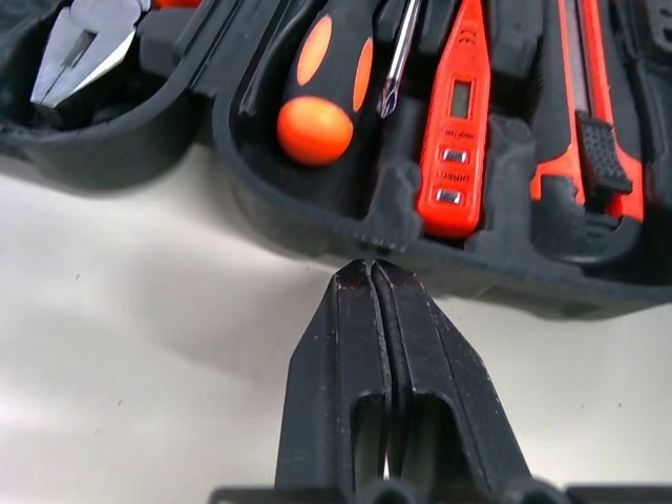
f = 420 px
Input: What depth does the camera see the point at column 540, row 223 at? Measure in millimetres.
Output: approx. 114 millimetres
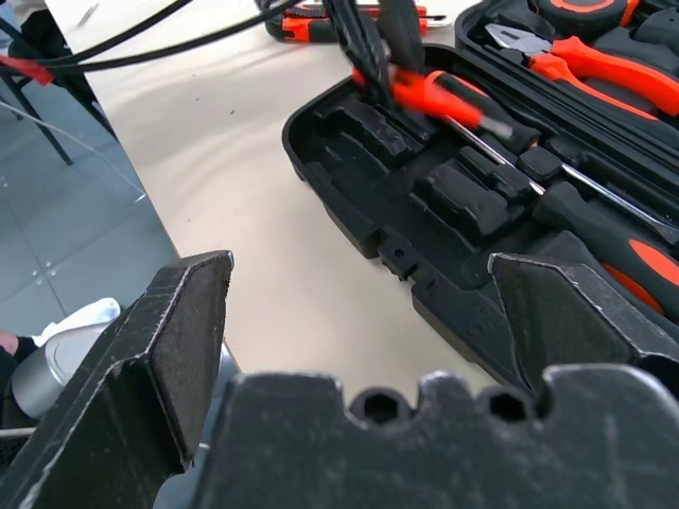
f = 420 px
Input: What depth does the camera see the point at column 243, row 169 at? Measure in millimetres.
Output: approx. 283 millimetres
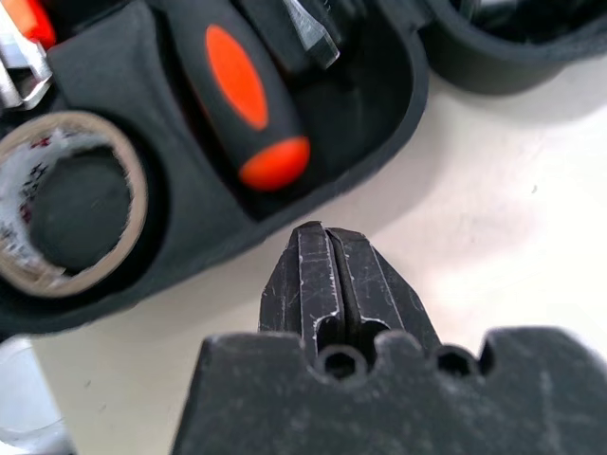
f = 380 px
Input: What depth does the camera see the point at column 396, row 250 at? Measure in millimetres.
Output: approx. 127 millimetres
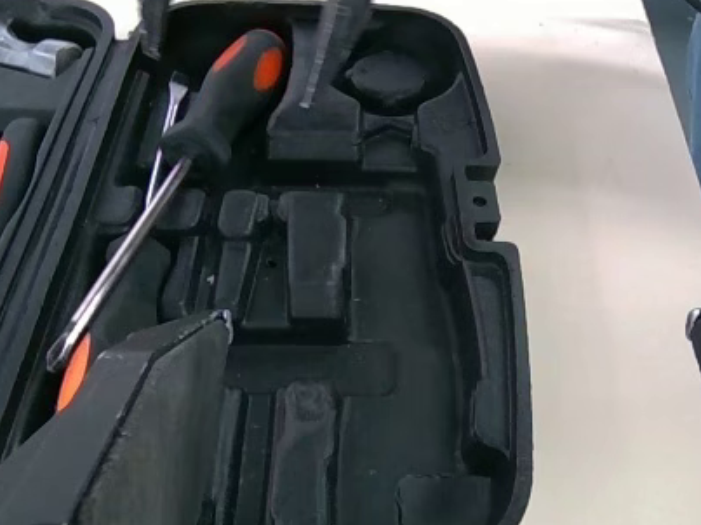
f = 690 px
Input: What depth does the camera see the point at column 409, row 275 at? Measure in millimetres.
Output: approx. 231 millimetres
